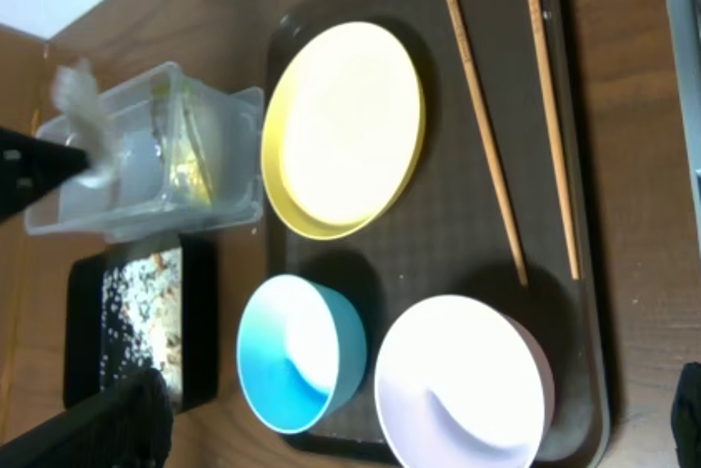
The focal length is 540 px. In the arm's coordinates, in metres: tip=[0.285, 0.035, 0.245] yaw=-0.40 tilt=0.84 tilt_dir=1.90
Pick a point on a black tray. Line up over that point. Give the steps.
Black tray: pixel (428, 252)
Where the gripper would land: (690, 341)
Error right in the image: about -0.173 m
Error up in the image: about 0.058 m
Image right, in the arm's axes = (cos(yaw), sin(yaw)) = (cos(-0.40), sin(-0.40)) = (0.921, -0.389)
Image up, in the arm's axes = (-sin(yaw), cos(yaw)) = (0.389, 0.921)
Move = error right * image right + error up * image up = -0.173 * (0.921, -0.389) + 0.058 * (0.389, 0.921) = (-0.137, 0.121) m
Goal = tip + move = (0.285, 0.035) + (-0.137, 0.121) = (0.148, 0.156) m
Length of the move = sqrt((-0.137)^2 + 0.121^2) = 0.183 m
Lined up already (within 0.02 m)? 0.183 >= 0.02, so no
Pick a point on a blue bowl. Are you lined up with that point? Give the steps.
Blue bowl: pixel (303, 345)
Where the gripper would land: (690, 341)
Error right in the image: about -0.304 m
Error up in the image: about -0.017 m
Image right, in the arm's axes = (cos(yaw), sin(yaw)) = (cos(-0.40), sin(-0.40)) = (0.921, -0.389)
Image up, in the arm's axes = (-sin(yaw), cos(yaw)) = (0.389, 0.921)
Move = error right * image right + error up * image up = -0.304 * (0.921, -0.389) + (-0.017) * (0.389, 0.921) = (-0.287, 0.103) m
Goal = tip + move = (0.285, 0.035) + (-0.287, 0.103) = (-0.002, 0.138) m
Length of the move = sqrt((-0.287)^2 + 0.103^2) = 0.305 m
Lined up (within 0.02 m)? 0.305 >= 0.02, so no
